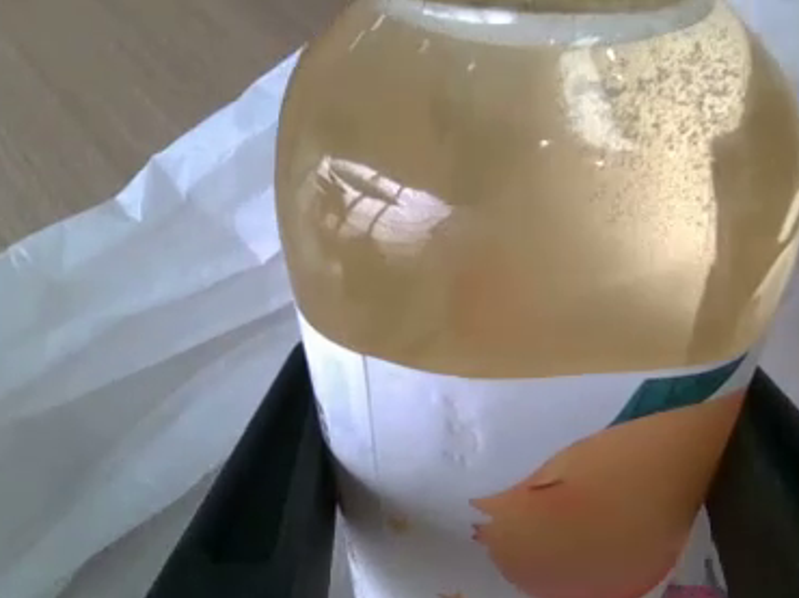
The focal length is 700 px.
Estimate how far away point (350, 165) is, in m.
0.076
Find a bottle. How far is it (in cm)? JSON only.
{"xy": [545, 180], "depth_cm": 7.2}
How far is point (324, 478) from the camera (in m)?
0.101
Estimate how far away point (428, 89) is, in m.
0.075
